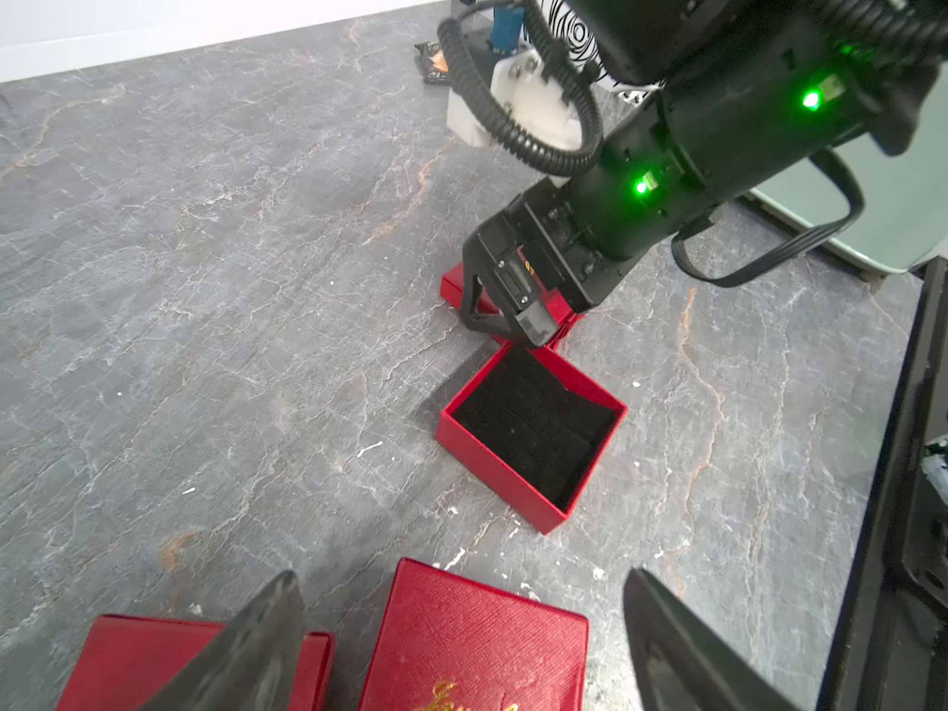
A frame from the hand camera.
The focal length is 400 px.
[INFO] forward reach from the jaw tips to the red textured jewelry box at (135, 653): 2.0 centimeters
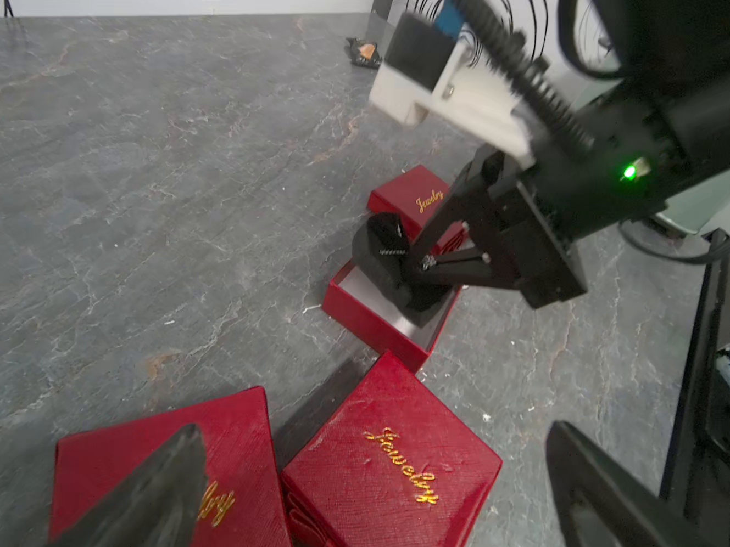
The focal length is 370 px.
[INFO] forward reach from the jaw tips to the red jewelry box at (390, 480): 4.5 centimeters
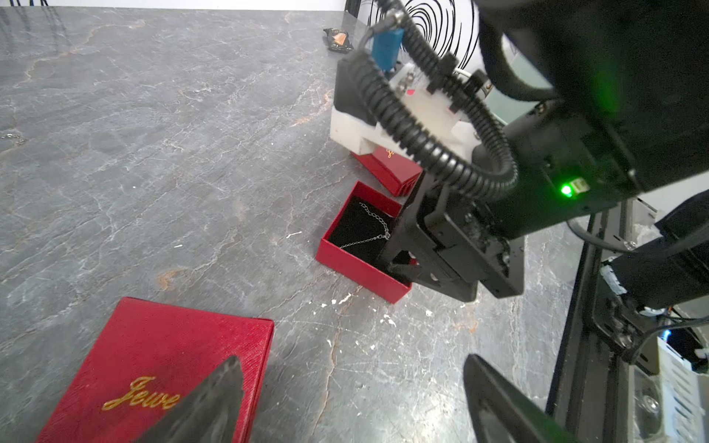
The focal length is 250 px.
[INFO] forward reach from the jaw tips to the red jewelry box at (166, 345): 2.8 centimeters
